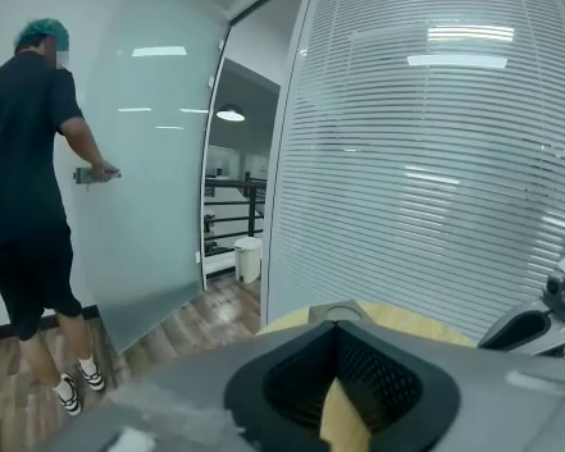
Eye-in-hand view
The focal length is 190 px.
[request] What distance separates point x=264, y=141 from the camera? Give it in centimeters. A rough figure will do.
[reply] 231 centimeters.
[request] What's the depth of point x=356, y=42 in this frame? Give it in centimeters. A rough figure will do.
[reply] 51 centimeters.
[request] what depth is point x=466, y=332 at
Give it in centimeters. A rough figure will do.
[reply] 36 centimeters.
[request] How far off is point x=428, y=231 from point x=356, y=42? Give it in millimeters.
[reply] 719 millimeters.
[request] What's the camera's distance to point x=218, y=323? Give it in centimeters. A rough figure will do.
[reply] 131 centimeters.
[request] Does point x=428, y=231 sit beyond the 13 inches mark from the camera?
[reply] Yes.
